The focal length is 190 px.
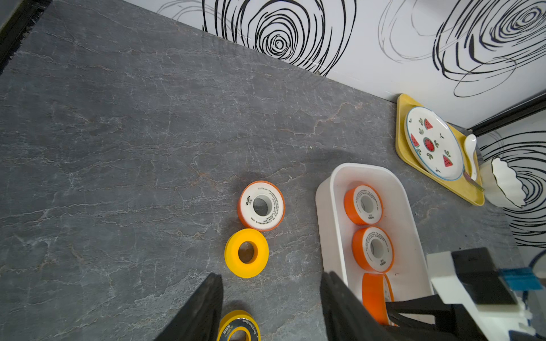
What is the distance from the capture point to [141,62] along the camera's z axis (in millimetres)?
317

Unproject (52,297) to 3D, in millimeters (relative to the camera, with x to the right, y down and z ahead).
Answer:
(-228, 122, 198)

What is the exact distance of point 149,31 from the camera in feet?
1.118

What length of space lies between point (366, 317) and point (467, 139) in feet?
2.534

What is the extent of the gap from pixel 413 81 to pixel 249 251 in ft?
1.932

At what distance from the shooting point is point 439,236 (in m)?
0.433

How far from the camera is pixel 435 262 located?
0.587 feet

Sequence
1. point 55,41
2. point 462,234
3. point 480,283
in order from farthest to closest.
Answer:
point 462,234, point 55,41, point 480,283

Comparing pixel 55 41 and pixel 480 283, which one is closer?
pixel 480 283

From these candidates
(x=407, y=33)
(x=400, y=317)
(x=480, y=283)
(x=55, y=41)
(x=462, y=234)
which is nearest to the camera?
(x=480, y=283)

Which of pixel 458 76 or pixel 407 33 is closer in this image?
pixel 407 33

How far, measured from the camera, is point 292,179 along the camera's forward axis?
1.131 ft

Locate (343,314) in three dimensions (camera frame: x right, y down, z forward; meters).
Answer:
(0.025, 0.047, 0.067)

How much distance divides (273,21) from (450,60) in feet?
1.448

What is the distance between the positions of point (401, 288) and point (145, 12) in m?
0.641

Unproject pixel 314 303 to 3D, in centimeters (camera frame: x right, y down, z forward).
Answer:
(6.6, 18.6, 28.8)

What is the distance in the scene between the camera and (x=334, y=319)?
7.7 centimetres

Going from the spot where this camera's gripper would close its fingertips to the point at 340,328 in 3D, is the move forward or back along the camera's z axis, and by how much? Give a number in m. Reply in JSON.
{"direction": "back", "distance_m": 0.026}

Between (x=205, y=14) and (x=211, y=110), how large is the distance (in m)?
0.200

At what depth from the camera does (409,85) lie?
527mm

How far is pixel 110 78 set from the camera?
291mm

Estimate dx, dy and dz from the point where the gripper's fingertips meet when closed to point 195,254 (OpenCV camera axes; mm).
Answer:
(-101, 53, 160)

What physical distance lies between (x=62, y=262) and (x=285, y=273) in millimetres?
267

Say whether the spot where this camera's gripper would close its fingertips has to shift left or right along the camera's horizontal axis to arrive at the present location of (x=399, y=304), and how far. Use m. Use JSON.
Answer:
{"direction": "right", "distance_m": 0.158}

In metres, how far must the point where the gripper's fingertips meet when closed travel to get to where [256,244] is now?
0.173

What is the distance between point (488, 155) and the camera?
651 millimetres

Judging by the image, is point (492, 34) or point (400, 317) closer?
point (400, 317)
